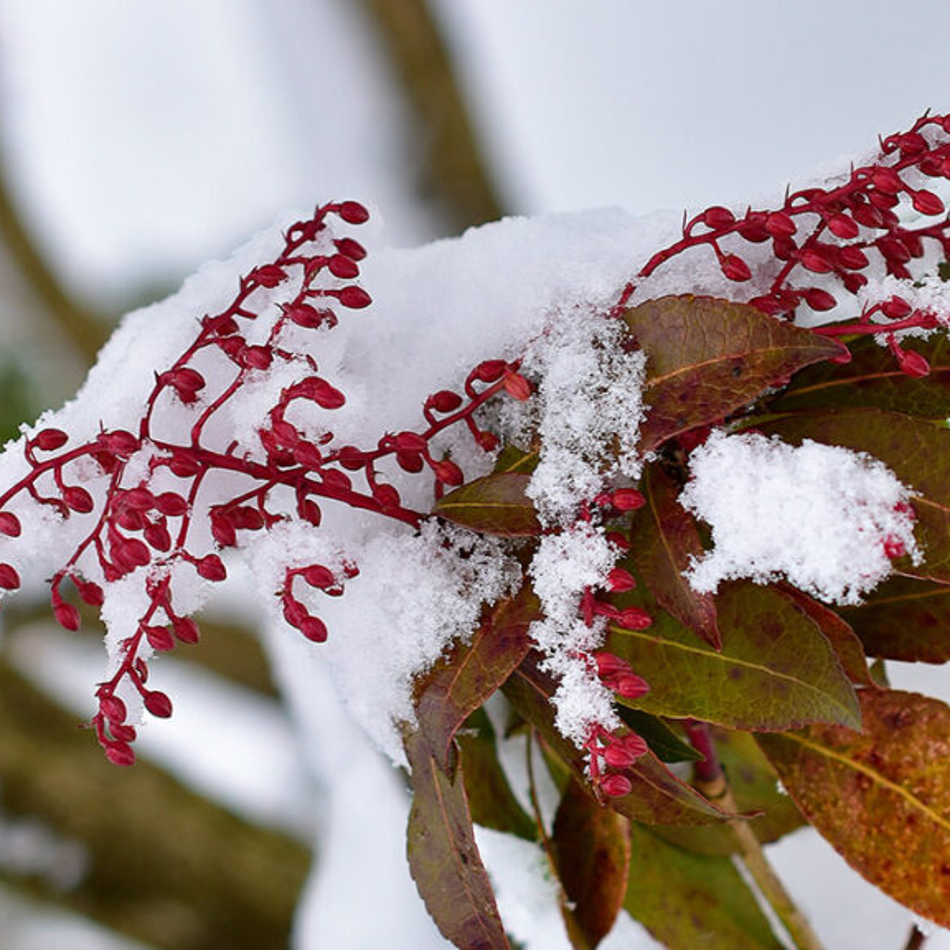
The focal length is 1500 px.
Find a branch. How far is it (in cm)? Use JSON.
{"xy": [747, 840], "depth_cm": 21.9}
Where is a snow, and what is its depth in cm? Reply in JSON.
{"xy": [799, 517], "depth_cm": 17.4}
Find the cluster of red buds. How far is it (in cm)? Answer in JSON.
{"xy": [165, 495], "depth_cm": 17.8}
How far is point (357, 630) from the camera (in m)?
0.20
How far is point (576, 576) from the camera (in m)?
0.18
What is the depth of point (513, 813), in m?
0.22
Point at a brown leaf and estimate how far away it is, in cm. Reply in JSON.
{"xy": [935, 815], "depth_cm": 19.9}
